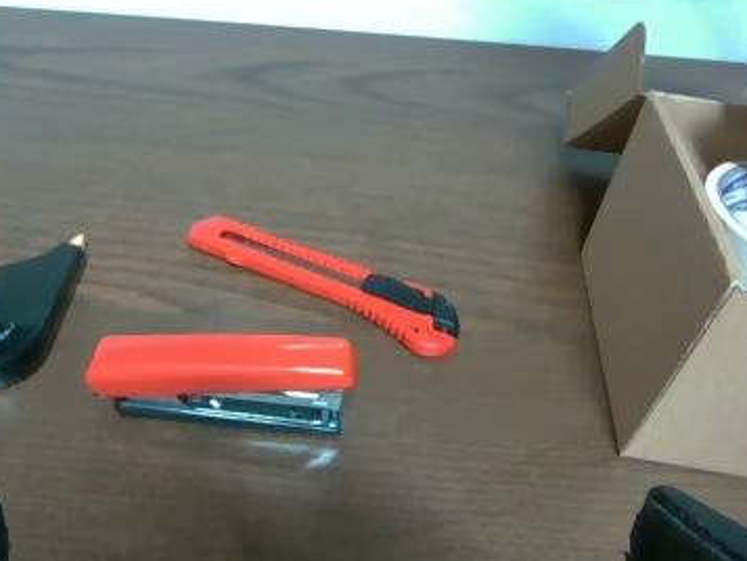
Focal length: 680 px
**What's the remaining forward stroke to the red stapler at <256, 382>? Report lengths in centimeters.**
14.2 cm

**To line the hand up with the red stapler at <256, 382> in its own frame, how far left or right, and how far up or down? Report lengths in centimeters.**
left 2.2 cm, down 7.4 cm

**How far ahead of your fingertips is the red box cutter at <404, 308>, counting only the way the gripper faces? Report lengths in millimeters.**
210 mm

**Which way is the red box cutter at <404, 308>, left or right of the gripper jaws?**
right

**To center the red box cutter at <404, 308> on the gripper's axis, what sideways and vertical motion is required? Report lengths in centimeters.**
right 4.2 cm, down 7.9 cm

